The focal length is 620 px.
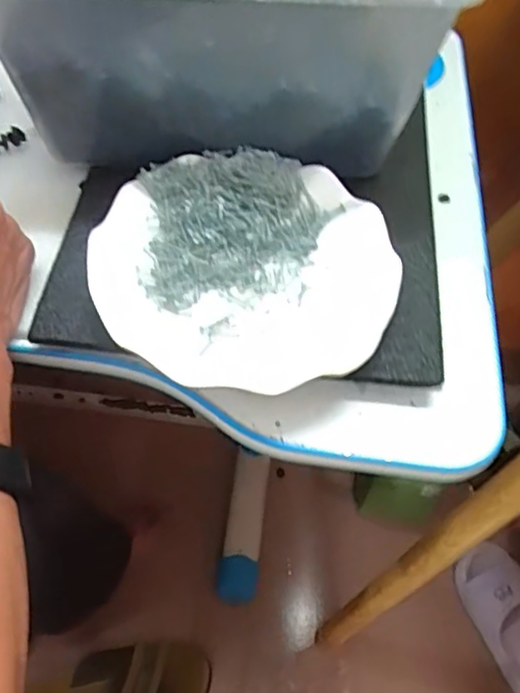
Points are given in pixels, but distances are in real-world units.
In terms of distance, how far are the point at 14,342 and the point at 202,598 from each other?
2.103ft

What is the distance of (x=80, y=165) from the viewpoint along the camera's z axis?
454 mm

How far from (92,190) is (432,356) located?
0.850ft

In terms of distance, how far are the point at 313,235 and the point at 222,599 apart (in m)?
0.664

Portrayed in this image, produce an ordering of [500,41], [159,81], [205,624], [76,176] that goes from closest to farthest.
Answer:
[159,81] < [76,176] < [500,41] < [205,624]

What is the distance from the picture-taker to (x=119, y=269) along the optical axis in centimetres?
36.9

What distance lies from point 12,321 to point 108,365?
63mm

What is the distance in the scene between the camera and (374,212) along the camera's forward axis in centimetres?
40.4

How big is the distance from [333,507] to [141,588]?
0.314 meters

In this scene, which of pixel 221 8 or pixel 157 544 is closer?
pixel 221 8

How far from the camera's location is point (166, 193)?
40.3 cm

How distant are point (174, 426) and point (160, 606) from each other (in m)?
0.268

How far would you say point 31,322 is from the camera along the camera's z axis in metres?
0.385

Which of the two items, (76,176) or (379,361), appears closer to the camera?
(379,361)

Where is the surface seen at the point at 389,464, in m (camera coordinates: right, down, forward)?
(0.074, 0.068, 0.357)

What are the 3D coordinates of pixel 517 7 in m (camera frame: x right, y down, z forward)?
(0.289, -0.383, 0.709)

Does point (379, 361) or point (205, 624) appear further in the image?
point (205, 624)

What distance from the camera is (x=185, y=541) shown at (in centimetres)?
93.6

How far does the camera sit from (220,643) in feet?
2.875

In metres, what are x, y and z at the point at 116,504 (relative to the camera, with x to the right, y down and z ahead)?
(-0.229, 0.252, 0.980)

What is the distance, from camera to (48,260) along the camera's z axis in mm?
412

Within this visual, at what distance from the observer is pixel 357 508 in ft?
3.147

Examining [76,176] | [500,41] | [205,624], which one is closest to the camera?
[76,176]
